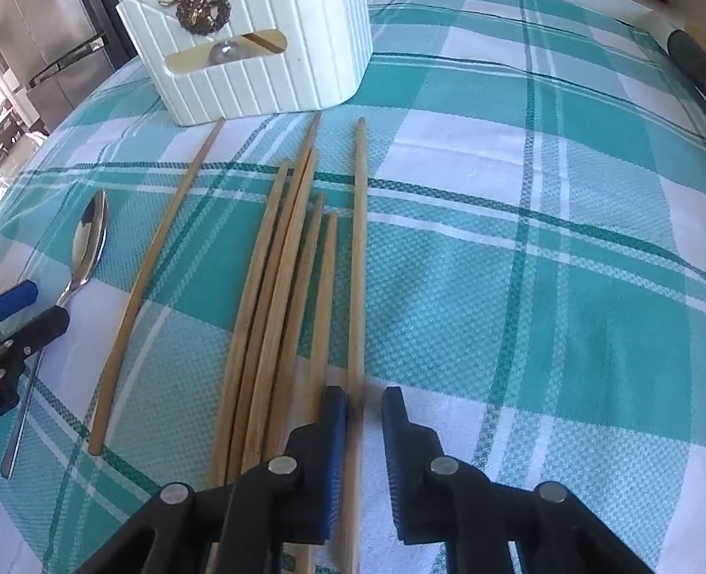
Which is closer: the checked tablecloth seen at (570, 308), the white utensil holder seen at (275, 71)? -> The checked tablecloth.
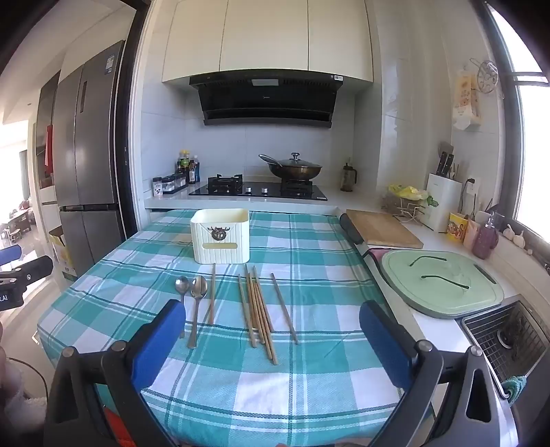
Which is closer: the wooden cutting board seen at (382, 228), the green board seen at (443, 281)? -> The green board.
